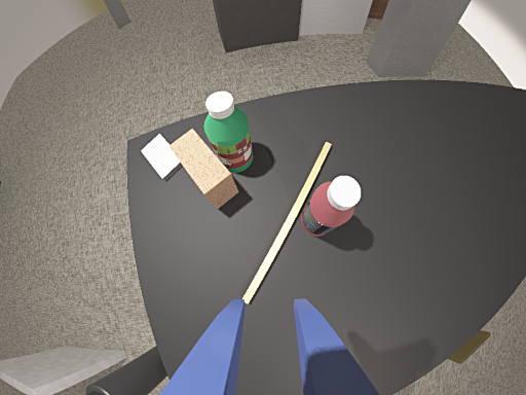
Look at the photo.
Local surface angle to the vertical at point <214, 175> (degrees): 90
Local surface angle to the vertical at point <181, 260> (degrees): 90
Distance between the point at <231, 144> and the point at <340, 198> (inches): 6
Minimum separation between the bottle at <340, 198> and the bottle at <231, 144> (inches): 4
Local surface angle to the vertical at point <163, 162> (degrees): 90
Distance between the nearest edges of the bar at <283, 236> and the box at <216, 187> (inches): 3
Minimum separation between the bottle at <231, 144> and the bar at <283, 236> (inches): 4
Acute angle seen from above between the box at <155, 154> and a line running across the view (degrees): 45
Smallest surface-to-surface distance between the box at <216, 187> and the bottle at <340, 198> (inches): 4
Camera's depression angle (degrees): 73
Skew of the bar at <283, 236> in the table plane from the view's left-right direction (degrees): 61
